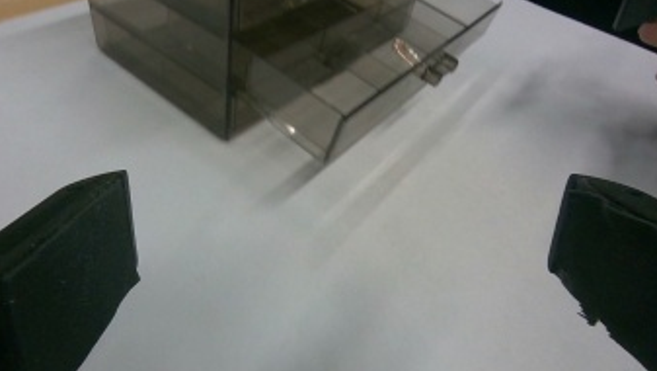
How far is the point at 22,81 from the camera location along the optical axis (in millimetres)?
256

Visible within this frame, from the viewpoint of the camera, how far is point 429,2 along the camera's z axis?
36.5 centimetres

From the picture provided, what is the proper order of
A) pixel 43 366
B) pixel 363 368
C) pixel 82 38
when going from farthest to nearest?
pixel 82 38 > pixel 363 368 > pixel 43 366

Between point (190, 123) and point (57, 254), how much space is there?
0.698 ft

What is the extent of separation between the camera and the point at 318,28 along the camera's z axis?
0.269 meters

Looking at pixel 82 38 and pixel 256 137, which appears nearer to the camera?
pixel 256 137

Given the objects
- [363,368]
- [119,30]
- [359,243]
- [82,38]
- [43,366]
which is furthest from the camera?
[82,38]

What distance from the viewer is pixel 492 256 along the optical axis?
0.802 ft

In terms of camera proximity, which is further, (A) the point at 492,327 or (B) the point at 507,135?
(B) the point at 507,135

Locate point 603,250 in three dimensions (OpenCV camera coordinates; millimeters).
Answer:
(48, 11, 77)

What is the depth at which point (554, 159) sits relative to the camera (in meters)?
0.318

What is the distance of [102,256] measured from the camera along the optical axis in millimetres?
74

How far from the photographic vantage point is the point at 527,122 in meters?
0.345

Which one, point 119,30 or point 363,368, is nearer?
point 363,368

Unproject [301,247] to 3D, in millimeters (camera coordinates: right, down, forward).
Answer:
(-15, 32, 222)

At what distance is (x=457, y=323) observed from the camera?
0.212 meters

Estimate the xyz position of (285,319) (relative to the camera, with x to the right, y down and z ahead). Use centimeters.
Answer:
(-2.0, 6.1, 19.4)

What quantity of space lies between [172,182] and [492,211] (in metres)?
0.193

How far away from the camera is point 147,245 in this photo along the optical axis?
0.666ft

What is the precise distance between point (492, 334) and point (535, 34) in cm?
37.1

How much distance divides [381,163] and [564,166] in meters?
0.141

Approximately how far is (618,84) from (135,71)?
436mm

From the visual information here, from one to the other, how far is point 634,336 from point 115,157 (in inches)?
9.41
